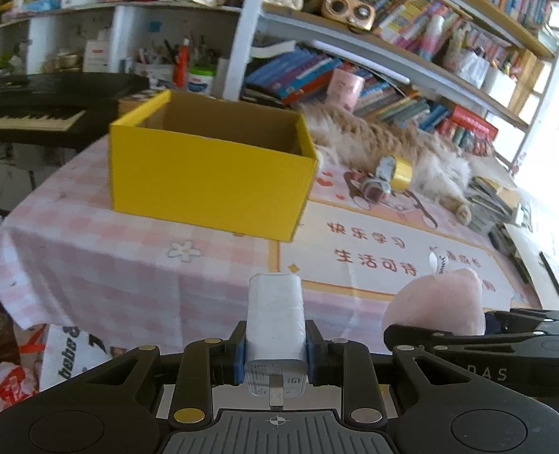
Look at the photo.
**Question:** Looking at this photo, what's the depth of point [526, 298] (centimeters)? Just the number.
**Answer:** 45.0

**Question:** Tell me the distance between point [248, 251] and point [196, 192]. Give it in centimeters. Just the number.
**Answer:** 9.1

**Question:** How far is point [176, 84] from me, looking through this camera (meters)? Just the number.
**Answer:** 0.725

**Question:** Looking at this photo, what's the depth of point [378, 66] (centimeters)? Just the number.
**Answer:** 73.8

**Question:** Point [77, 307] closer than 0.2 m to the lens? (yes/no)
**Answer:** No

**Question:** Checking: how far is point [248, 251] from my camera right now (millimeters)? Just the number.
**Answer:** 353

